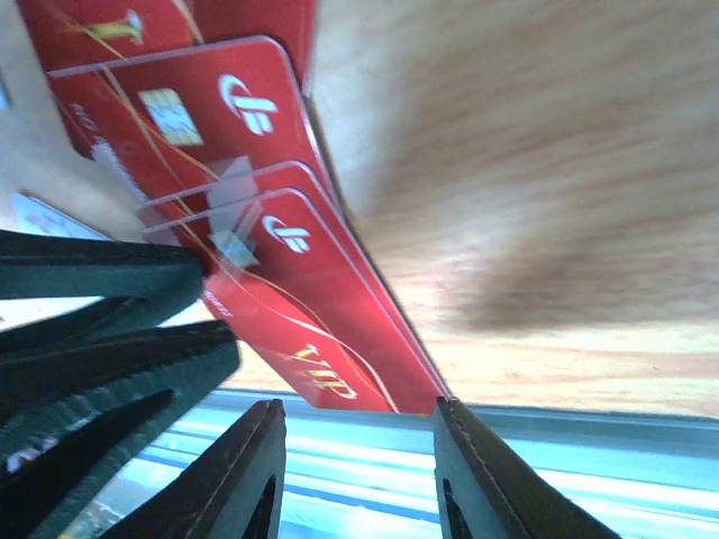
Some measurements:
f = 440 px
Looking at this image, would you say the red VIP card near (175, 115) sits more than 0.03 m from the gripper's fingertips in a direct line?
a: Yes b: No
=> a
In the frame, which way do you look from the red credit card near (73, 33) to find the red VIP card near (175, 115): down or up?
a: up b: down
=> b
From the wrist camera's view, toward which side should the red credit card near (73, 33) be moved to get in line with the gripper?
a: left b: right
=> b
